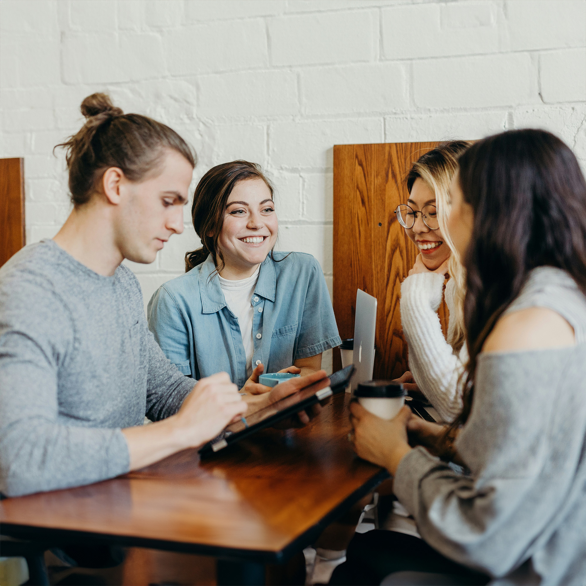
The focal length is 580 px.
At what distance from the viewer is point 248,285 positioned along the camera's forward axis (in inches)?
74.4

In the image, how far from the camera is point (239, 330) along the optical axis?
183 centimetres

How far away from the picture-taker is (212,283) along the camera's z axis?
1825 millimetres

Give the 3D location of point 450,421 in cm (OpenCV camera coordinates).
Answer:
(35, 28, 129)

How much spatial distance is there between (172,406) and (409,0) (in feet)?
5.11

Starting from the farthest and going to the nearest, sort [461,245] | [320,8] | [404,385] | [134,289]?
[320,8] → [404,385] → [134,289] → [461,245]

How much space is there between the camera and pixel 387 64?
6.57 ft

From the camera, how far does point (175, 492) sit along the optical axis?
2.71ft

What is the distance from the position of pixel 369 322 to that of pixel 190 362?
27.8 inches

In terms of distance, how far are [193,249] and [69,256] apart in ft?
3.97

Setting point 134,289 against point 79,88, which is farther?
point 79,88

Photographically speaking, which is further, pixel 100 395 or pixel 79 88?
pixel 79 88

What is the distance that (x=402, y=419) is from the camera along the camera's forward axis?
0.99 metres

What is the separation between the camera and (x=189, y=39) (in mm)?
2182

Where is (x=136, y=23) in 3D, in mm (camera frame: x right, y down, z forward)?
(-597, -1029, 2221)

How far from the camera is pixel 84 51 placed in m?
2.29

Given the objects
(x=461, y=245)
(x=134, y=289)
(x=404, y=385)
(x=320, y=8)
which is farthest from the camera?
(x=320, y=8)

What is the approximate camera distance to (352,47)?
2029 mm

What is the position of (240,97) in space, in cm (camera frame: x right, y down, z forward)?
(-19, -72, 214)

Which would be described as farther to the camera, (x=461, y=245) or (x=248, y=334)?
(x=248, y=334)

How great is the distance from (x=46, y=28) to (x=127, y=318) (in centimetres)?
172

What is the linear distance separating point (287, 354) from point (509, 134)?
115 cm

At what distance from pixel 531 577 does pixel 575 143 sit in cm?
157
